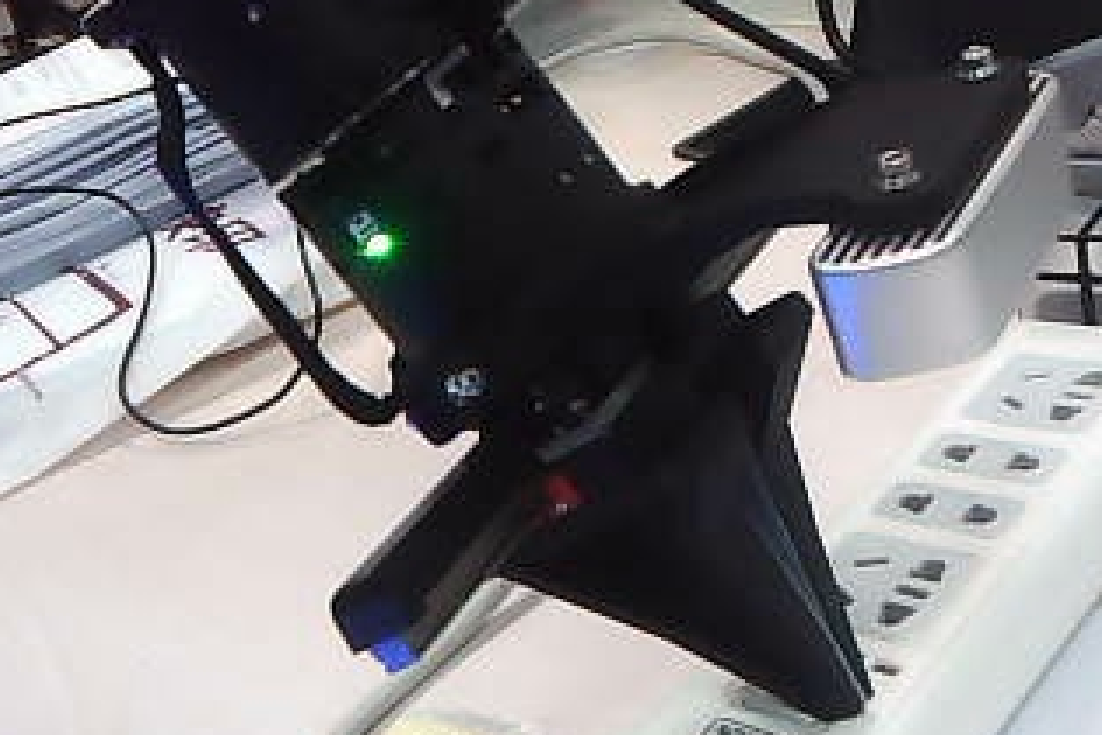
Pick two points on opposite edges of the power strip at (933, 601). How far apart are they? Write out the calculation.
Real size: about 5.8 cm
Endpoints: (844, 518), (1026, 687)
Size in the image = sqrt((1026 - 844)^2 + (687 - 518)^2) = 248 px
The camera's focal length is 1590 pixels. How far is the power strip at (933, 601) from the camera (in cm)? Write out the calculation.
Distance from the camera = focal length * real size / size in the image = 1590 * 5.8 / 248 = 37.2 cm
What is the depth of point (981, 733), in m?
0.352
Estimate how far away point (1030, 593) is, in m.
0.364
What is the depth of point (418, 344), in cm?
30.0
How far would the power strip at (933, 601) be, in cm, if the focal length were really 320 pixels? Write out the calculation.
Distance from the camera = focal length * real size / size in the image = 320 * 5.8 / 248 = 7.5 cm
